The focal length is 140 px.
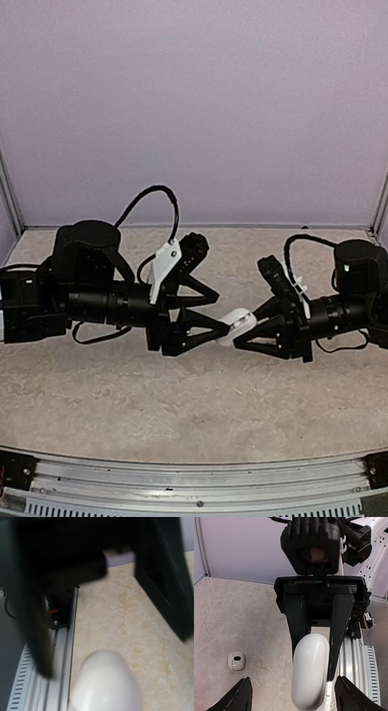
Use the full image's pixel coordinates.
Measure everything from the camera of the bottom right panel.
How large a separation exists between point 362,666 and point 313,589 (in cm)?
35.1

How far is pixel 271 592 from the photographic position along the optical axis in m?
0.598

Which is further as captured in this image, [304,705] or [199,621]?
[199,621]

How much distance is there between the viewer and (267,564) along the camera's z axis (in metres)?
0.658

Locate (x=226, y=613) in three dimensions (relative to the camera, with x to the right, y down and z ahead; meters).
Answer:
(-0.240, -0.002, 0.493)

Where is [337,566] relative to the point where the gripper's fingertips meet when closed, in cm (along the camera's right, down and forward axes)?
(3.2, -8.5, 0.2)

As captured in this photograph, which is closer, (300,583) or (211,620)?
(300,583)

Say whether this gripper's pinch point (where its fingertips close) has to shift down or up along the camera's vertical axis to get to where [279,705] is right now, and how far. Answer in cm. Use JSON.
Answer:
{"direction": "down", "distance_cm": 16.5}

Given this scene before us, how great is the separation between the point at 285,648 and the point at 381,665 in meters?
0.313

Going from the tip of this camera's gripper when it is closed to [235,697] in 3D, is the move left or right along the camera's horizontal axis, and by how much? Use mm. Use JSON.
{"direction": "left", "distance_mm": 33}

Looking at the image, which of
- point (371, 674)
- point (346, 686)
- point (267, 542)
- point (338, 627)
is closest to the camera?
point (346, 686)

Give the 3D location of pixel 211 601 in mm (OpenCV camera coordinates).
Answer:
(-333, -52, 536)

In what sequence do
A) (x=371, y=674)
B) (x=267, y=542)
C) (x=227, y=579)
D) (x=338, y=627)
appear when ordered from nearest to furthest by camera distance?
(x=338, y=627) → (x=371, y=674) → (x=267, y=542) → (x=227, y=579)

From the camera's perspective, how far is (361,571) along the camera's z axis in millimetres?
385

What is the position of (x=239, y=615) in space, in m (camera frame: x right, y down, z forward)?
(-0.184, 0.005, 0.492)

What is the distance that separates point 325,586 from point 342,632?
4.8 centimetres

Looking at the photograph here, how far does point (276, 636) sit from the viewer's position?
1.439ft

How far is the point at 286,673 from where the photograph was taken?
0.352 metres

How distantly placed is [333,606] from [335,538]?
0.217 feet

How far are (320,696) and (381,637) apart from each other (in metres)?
0.480

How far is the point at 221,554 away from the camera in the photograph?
0.660 meters

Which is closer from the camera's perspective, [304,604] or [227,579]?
[304,604]

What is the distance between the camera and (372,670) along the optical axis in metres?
0.358

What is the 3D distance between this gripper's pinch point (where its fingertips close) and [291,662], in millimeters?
295

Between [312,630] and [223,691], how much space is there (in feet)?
1.065

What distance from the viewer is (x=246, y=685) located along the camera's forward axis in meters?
0.087

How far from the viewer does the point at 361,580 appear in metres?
0.133
